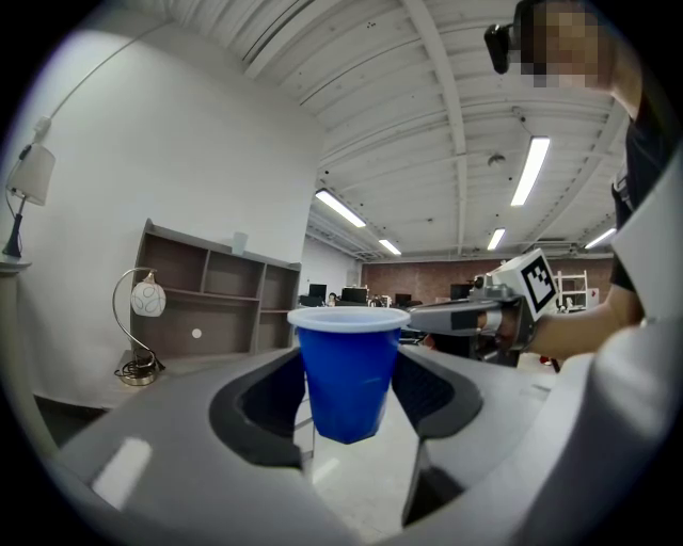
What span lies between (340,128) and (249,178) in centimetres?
131.0

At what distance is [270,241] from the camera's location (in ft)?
3.331

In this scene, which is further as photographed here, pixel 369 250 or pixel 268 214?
pixel 369 250

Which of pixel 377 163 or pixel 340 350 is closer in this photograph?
pixel 340 350

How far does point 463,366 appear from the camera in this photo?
0.049 meters

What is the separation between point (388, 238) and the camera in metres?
4.263

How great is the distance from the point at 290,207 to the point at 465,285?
4682 millimetres

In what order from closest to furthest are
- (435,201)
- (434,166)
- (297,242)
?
(297,242), (434,166), (435,201)

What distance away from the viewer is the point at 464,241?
3.664 meters

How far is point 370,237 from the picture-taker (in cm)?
425.7

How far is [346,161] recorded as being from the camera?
1.900 m

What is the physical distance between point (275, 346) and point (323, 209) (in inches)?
109.55

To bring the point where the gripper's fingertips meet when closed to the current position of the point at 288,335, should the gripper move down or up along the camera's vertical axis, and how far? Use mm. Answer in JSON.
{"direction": "down", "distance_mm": 384}

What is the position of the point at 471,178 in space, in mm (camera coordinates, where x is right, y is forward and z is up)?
(1826, 1746, 1347)

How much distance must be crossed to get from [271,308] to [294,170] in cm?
107.4

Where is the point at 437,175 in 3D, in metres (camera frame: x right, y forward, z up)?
(1.333, 1.898, 1.387)

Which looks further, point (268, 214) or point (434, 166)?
point (434, 166)

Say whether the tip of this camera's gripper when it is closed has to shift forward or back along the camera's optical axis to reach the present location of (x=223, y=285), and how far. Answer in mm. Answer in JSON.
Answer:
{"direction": "forward", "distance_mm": 663}

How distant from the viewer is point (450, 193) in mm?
2180

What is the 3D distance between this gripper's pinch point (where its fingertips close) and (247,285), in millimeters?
974

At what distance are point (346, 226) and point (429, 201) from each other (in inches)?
78.23

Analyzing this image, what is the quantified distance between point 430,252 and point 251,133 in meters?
4.961

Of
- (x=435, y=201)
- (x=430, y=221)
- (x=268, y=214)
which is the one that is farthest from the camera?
(x=430, y=221)

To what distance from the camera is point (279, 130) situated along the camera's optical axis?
983 mm

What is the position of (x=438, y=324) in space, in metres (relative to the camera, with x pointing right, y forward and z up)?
(0.102, 0.155, -0.056)

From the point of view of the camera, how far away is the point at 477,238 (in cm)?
336.2

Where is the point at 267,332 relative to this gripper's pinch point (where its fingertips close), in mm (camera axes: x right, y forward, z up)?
(-512, 867, -344)
